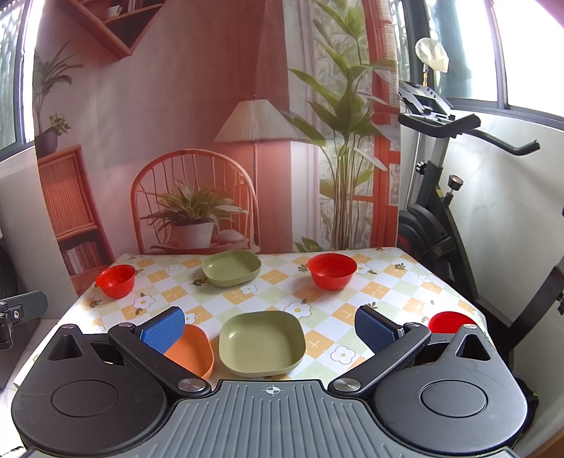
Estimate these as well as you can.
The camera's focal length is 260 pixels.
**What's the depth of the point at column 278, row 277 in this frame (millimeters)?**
About 665 millimeters

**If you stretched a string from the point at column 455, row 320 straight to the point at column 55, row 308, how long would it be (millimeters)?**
About 1866 millimeters

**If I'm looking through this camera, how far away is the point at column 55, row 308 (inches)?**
About 46.7 inches

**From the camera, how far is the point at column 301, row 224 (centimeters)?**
About 88.3 centimeters

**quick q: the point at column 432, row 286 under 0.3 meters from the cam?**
No

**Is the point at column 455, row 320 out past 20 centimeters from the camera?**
Yes

